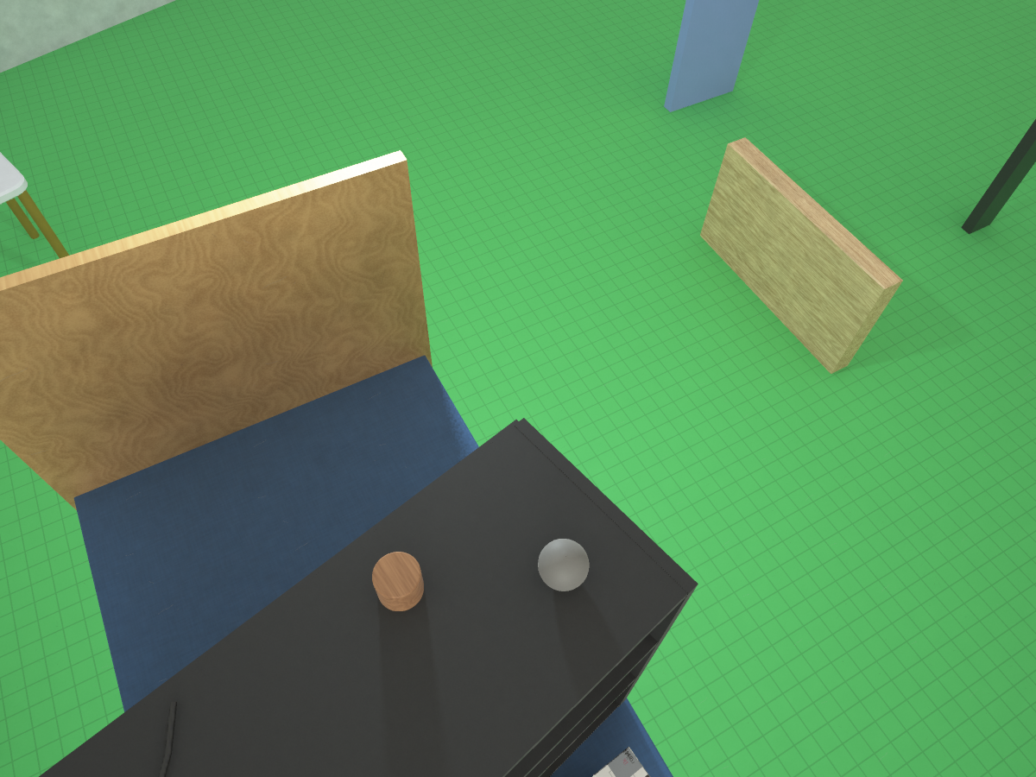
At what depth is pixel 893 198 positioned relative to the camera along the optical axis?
274.3 centimetres

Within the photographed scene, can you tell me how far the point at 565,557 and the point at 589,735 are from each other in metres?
0.45

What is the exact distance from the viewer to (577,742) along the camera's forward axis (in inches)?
35.56

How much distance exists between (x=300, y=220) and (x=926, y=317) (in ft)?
7.19

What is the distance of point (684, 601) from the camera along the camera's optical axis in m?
0.61

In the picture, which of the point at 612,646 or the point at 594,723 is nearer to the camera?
the point at 612,646

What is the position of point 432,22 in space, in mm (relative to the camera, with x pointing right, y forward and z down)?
(-378, 3339, -1630)

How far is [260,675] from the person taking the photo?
1.808 ft

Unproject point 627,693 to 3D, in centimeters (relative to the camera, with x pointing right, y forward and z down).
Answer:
(12.8, 88.2, 35.9)

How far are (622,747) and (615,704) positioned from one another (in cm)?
4.8

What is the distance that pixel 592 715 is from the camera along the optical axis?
79.4 cm

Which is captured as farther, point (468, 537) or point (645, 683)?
point (645, 683)

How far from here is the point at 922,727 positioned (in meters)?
1.73

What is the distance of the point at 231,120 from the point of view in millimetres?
2917

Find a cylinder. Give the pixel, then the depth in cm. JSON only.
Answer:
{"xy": [398, 581], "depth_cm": 56.1}

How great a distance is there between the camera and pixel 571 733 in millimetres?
784

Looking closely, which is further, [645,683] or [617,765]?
[645,683]

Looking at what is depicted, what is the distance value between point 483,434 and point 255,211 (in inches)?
52.34
